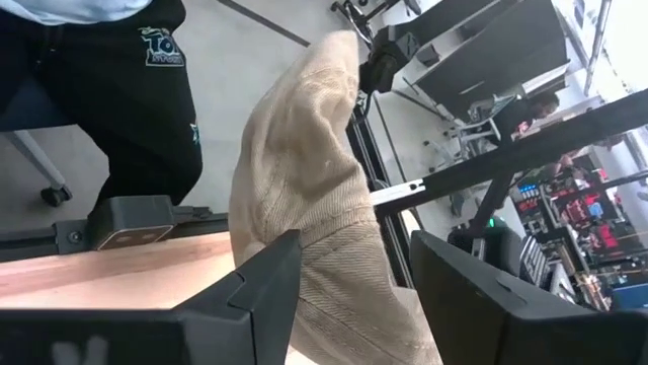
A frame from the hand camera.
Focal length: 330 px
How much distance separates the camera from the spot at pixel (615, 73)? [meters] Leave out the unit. 3.77
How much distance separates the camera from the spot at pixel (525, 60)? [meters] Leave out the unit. 3.81
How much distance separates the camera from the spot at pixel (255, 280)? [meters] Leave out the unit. 0.07
